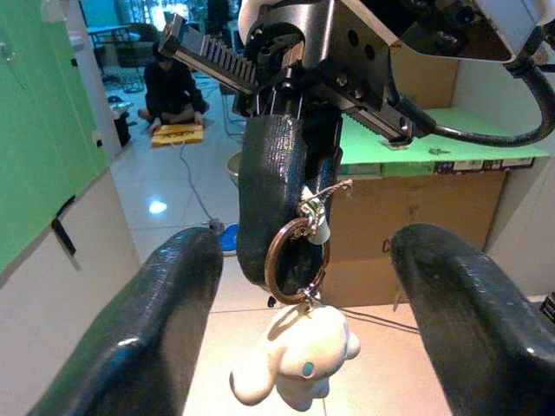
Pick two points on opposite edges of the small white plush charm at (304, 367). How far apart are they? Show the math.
Actual span ~ 2.9 cm
Opposite edges: (263, 335), (329, 386)
Apparent span = sqrt((329 - 263)**2 + (386 - 335)**2) = 83 px
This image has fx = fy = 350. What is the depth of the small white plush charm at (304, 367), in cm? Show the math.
Distance from the camera = focal length * actual span / apparent span = 350 * 2.9 / 83 = 12.2 cm
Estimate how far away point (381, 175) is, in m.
0.935
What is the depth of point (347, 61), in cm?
11.9
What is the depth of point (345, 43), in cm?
11.8
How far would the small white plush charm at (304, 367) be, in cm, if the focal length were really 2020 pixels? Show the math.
Distance from the camera = focal length * actual span / apparent span = 2020 * 2.9 / 83 = 70.6 cm
